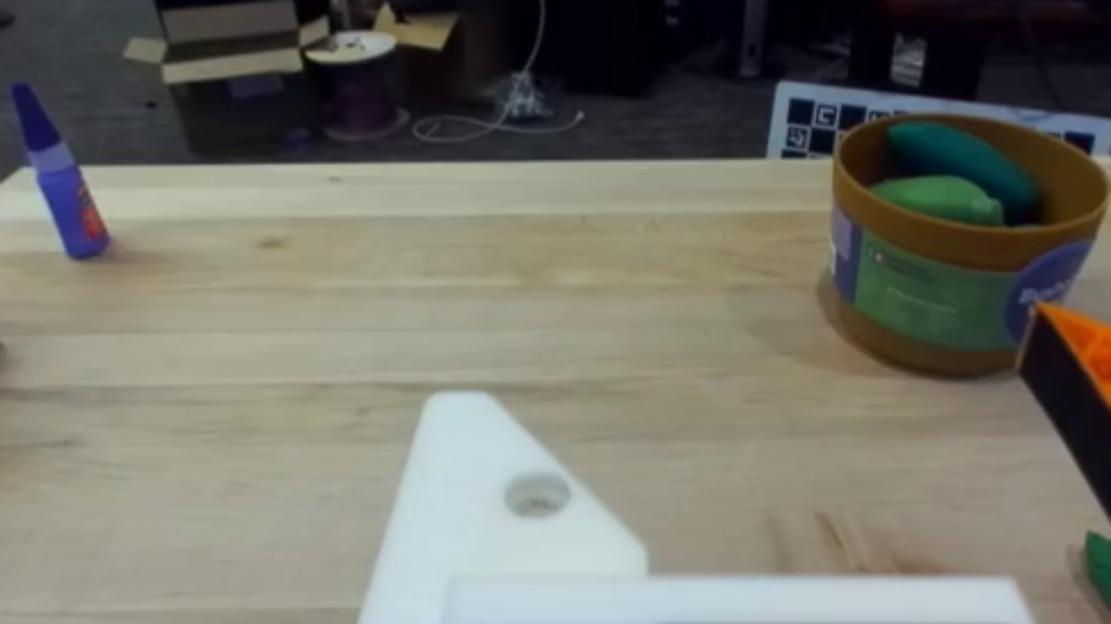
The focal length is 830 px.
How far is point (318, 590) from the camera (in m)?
0.345
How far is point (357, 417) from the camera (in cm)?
43.4
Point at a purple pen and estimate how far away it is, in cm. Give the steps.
Location: (60, 172)
Edge pixels: (20, 83), (92, 256)
Span in the image = sqrt((92 - 20)^2 + (256 - 83)^2) = 187 px
Real span ≈ 11.7 cm
Depth = focal length * real span / span in the image = 830 * 11.7 / 187 = 51.9 cm
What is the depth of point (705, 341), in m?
0.478
